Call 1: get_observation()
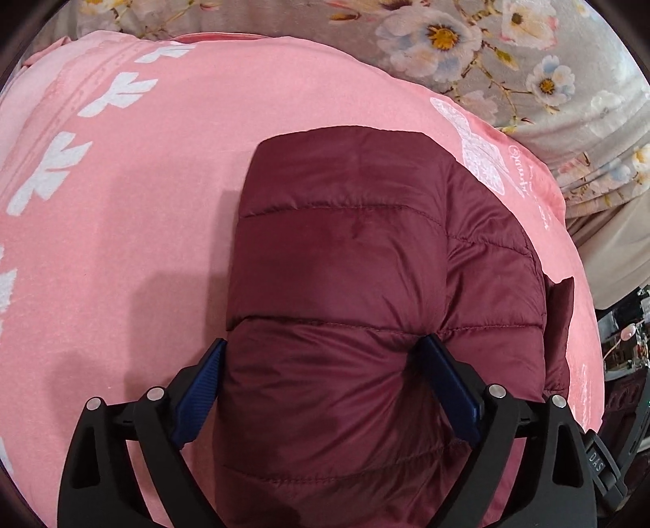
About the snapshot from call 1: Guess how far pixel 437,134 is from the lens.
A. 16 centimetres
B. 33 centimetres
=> B
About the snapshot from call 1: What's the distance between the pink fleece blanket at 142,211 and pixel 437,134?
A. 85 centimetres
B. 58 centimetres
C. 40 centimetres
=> C
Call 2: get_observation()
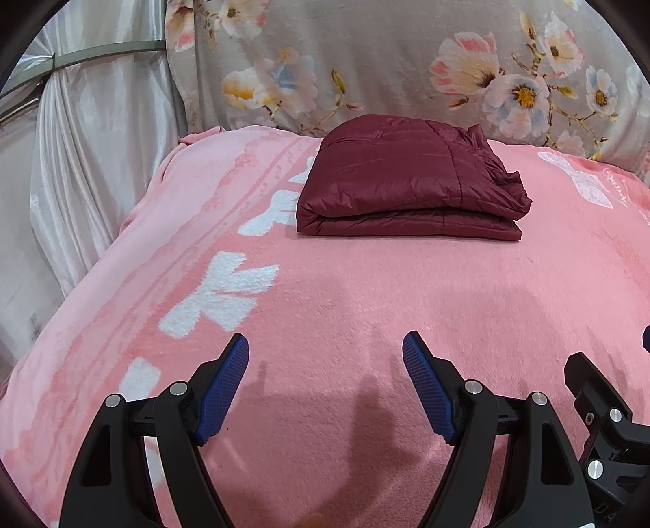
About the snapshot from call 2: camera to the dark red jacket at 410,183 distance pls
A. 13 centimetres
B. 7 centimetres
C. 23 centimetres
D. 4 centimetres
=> C
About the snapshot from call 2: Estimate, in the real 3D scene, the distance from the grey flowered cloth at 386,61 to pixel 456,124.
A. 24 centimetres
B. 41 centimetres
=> A
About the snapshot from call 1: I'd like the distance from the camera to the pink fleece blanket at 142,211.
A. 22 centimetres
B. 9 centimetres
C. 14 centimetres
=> C
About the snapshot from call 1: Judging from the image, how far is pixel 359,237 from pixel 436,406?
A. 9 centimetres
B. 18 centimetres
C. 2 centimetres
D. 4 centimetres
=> A
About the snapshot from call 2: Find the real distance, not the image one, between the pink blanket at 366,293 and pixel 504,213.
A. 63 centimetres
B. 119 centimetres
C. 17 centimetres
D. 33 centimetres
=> C
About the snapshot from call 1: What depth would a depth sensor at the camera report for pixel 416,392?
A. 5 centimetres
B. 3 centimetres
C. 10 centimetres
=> C
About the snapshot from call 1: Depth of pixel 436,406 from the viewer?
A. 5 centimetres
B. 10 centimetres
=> B
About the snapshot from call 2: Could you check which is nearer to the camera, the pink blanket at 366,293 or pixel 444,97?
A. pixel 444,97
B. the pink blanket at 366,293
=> B
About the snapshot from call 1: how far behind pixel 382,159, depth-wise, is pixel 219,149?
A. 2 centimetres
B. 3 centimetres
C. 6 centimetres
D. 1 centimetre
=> C
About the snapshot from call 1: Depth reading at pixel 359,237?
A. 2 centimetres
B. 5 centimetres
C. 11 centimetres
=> C
